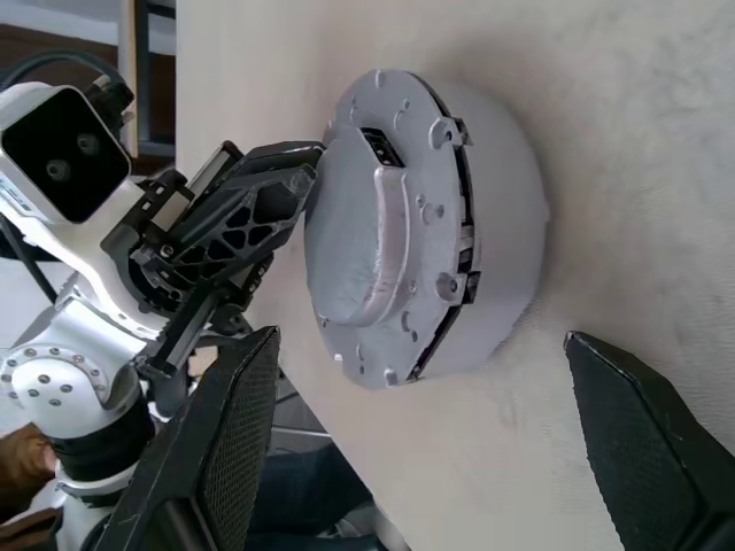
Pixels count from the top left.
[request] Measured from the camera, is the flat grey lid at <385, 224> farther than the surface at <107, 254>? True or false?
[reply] false
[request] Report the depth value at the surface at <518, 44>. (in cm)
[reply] ~11.7 centimetres
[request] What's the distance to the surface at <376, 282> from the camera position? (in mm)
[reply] ~107 millimetres
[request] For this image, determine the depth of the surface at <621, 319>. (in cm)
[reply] ~9.6 centimetres
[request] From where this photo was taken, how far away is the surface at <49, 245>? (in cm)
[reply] ~16.7 centimetres
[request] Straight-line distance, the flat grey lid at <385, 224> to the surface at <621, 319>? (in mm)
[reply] ~55 millimetres
